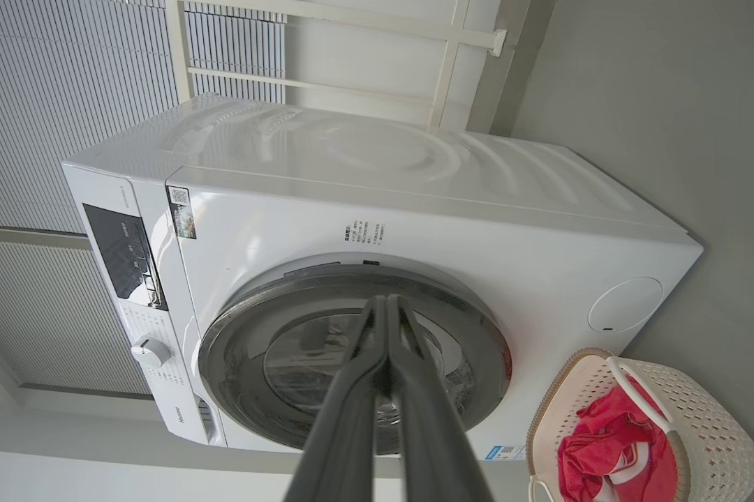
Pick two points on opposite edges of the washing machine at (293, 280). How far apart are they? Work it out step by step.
True size ≈ 81.5 cm
Endpoints: (94, 255), (641, 326)
Size in the image = √((641 − 94)² + (326 − 255)²) = 552 px
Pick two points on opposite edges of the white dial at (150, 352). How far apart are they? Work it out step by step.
True size ≈ 5.4 cm
Endpoints: (138, 340), (162, 364)
Size in the image = √((162 − 138)² + (364 − 340)²) = 34 px
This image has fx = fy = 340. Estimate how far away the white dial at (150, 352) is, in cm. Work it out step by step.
Depth = focal length × true size / size in the image = 340 × 5.4 / 34 = 54.0 cm
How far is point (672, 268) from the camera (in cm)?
47.7
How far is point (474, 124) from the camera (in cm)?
127.3
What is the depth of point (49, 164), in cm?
135.3
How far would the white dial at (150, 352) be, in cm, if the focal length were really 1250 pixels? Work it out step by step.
Depth = focal length × true size / size in the image = 1250 × 5.4 / 34 = 198.5 cm
